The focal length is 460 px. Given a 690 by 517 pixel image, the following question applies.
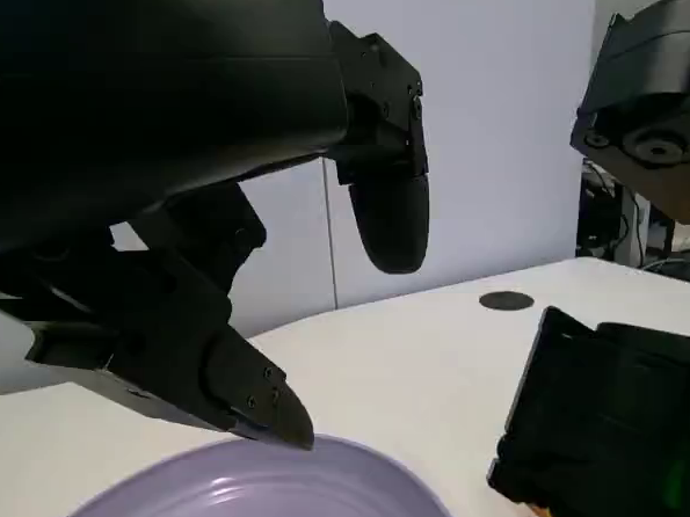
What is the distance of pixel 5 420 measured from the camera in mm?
361

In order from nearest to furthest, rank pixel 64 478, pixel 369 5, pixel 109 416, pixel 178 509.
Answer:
pixel 178 509 < pixel 64 478 < pixel 109 416 < pixel 369 5

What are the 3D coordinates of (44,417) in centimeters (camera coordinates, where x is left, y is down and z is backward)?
(23.7, 12.7, -36.1)

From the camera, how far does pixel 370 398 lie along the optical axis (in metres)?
0.351

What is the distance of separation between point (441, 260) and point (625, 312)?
0.735 ft

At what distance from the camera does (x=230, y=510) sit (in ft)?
0.803

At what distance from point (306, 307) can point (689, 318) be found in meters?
0.393

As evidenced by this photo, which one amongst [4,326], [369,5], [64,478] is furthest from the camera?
[369,5]

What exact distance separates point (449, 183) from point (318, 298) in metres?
0.226

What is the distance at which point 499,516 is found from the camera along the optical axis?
0.739ft

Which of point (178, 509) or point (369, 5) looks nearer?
point (178, 509)

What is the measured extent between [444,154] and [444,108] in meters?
0.057

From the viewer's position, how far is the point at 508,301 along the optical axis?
20.77 inches

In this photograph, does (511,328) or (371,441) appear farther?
(511,328)

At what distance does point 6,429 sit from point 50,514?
0.418 ft

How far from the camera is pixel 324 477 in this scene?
26.2 cm

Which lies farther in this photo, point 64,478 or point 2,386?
point 2,386

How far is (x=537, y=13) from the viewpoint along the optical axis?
0.593 metres

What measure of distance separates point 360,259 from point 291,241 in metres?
0.091

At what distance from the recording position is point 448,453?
0.276 meters

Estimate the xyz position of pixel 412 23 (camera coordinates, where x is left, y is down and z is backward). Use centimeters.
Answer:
(-7.9, -27.6, -53.0)

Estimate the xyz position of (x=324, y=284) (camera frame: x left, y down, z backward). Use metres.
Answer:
(0.024, 0.031, -0.537)

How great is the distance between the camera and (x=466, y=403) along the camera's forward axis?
330 millimetres
